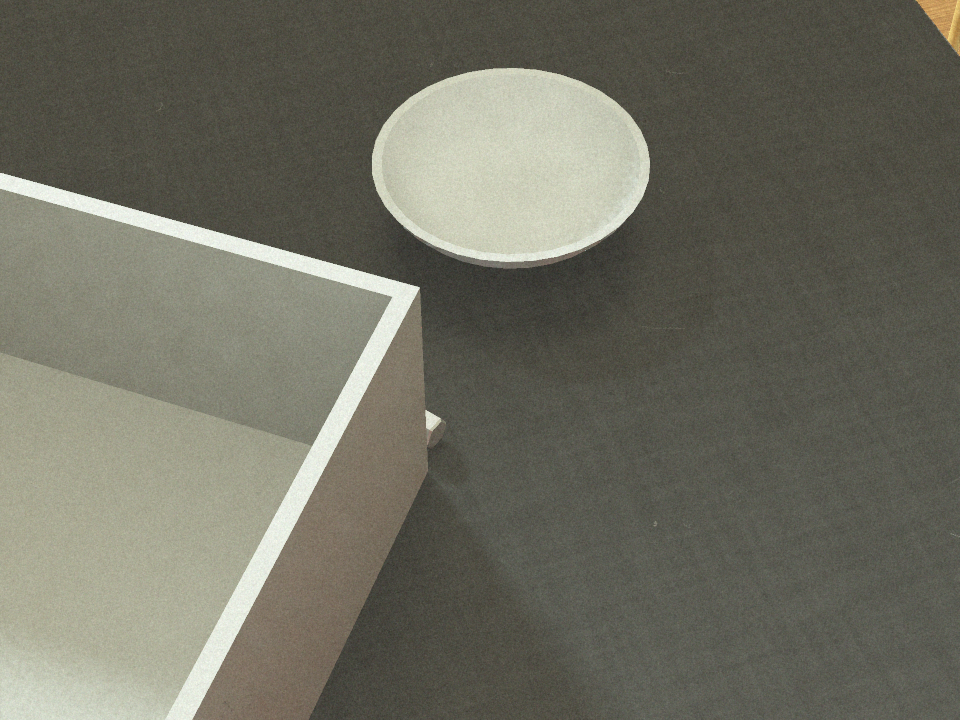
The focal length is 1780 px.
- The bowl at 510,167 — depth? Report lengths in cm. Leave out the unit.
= 56.0
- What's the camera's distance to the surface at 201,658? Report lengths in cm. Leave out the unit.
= 36.6
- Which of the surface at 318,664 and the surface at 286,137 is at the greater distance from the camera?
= surface at 286,137
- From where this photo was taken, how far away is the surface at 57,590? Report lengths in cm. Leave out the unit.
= 46.2
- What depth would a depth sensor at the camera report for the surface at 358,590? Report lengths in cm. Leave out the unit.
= 45.3
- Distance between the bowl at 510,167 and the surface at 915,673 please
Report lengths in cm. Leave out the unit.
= 20.5
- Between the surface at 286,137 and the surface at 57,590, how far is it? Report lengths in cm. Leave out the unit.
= 18.0
